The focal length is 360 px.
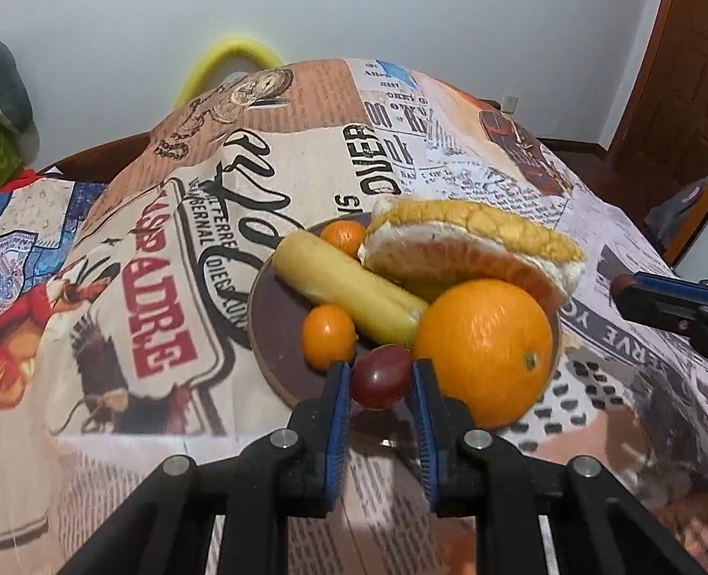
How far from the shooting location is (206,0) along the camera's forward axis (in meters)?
0.843

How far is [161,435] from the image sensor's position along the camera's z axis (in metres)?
0.150

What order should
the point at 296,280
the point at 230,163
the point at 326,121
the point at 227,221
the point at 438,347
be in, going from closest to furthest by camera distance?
the point at 438,347 → the point at 296,280 → the point at 227,221 → the point at 230,163 → the point at 326,121

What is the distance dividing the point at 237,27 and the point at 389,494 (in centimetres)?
135.8

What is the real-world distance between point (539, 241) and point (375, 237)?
0.082m

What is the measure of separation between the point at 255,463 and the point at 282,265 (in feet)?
0.510

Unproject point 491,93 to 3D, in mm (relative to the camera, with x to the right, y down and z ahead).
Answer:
(631, -917, 1423)

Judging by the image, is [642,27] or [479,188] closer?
[479,188]

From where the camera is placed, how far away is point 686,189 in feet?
3.542

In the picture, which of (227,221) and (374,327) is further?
(227,221)

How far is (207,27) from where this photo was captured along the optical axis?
0.925 m

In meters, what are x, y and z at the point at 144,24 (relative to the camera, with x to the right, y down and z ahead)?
(-0.748, -0.888, 0.823)

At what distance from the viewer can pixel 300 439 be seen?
7.8 centimetres

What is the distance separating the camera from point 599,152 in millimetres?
1801

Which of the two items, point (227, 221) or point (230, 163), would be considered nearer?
point (227, 221)

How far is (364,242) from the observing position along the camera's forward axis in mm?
194

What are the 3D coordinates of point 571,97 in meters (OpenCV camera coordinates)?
(1.182, -1.054, 1.507)

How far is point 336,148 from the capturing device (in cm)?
36.4

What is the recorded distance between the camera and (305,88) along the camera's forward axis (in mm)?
430

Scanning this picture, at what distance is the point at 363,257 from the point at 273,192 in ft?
0.541

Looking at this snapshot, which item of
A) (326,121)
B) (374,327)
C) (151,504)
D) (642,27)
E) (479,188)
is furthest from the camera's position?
(642,27)

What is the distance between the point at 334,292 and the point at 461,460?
0.445ft

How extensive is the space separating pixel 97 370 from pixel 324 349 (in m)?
0.136
